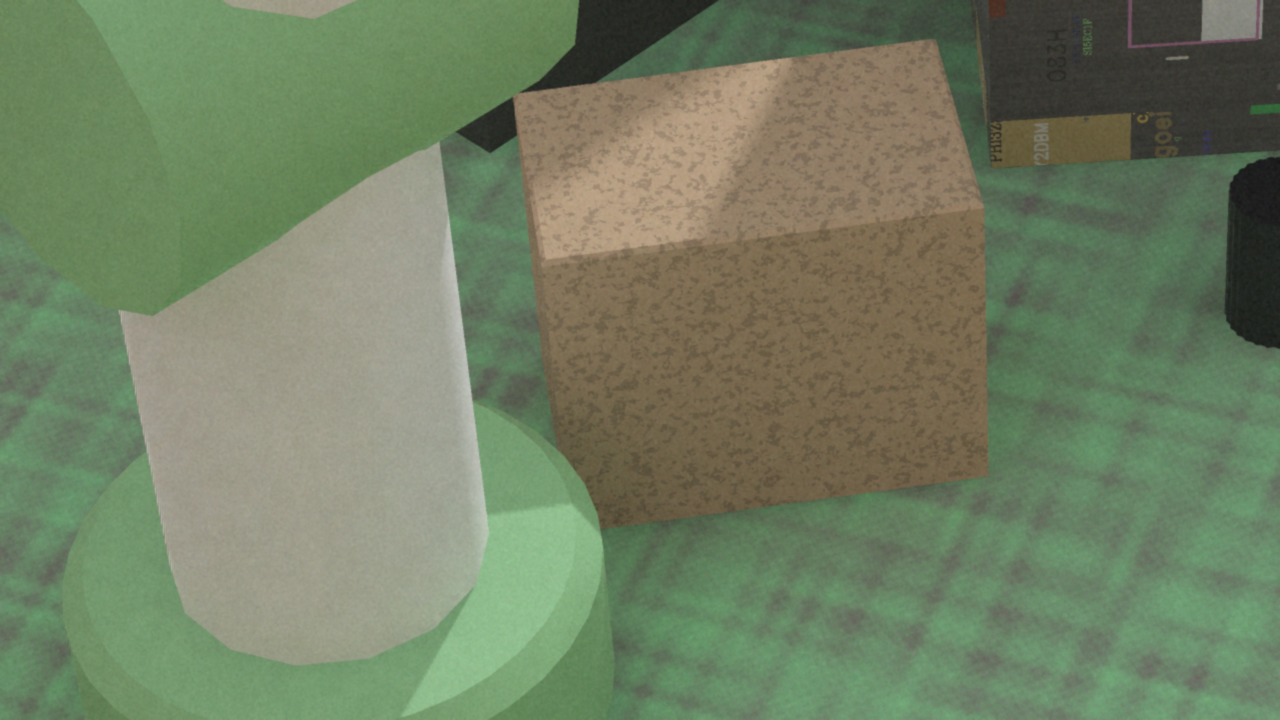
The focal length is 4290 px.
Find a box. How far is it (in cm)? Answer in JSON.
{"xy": [758, 282], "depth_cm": 70.1}
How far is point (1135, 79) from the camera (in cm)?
78.3
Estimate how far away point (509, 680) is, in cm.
66.5
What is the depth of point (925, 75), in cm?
72.1
